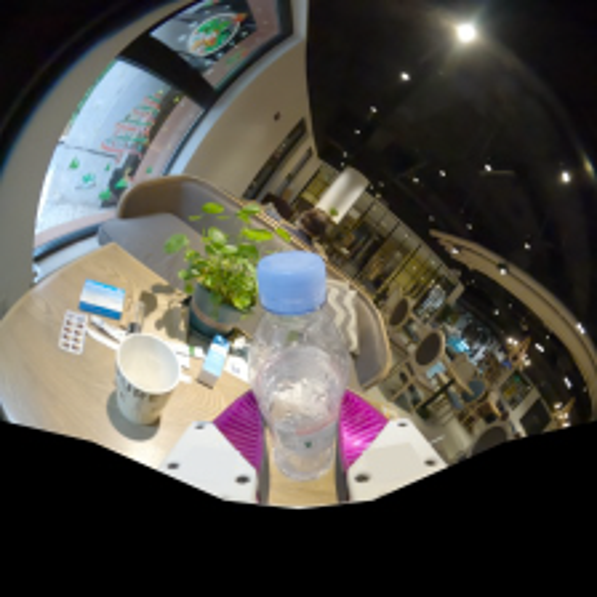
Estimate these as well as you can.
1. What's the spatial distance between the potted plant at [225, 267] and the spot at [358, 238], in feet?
18.1
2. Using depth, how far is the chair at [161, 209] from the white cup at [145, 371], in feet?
4.2
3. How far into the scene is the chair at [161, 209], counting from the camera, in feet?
3.8
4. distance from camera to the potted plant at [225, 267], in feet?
1.4
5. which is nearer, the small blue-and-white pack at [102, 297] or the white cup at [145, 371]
white cup
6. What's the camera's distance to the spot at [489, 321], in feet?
15.2
